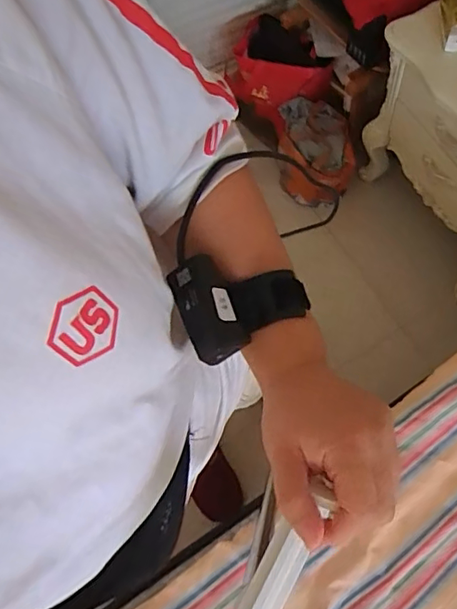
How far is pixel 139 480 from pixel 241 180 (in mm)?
234

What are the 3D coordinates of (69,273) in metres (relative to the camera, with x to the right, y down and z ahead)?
(-0.068, -0.016, 0.248)

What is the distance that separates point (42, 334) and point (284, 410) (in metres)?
0.151

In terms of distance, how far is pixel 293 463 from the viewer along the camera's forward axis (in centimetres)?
30.7

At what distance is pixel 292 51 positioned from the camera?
1.481m

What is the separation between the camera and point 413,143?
1189 millimetres

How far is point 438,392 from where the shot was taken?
2.680 ft

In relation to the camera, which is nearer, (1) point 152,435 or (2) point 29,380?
(2) point 29,380

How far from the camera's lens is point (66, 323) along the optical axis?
256 mm

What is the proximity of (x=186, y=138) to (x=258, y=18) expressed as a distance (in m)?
1.415

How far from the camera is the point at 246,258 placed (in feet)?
1.221

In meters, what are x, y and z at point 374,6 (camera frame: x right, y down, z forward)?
(0.363, -0.740, 1.118)

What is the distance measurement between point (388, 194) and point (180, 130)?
4.336 feet

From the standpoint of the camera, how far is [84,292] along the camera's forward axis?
0.256m

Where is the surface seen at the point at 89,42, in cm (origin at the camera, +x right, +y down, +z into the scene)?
(-6.4, -12.7, 24.5)

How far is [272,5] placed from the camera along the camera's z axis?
1.439 m

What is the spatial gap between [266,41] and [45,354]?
61.43 inches

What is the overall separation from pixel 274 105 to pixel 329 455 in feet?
4.357

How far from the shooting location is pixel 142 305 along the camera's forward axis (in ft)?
0.962
